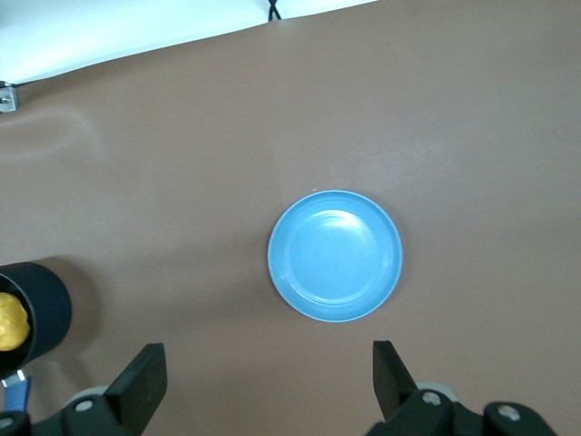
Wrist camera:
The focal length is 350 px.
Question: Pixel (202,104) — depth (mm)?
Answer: 551 millimeters

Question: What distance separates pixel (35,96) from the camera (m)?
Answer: 0.574 meters

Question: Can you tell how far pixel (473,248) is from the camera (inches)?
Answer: 20.6 inches

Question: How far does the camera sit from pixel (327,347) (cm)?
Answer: 54.9 centimeters

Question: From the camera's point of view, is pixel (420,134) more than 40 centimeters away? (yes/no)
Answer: yes

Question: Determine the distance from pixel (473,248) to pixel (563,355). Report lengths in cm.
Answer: 20.8 centimeters

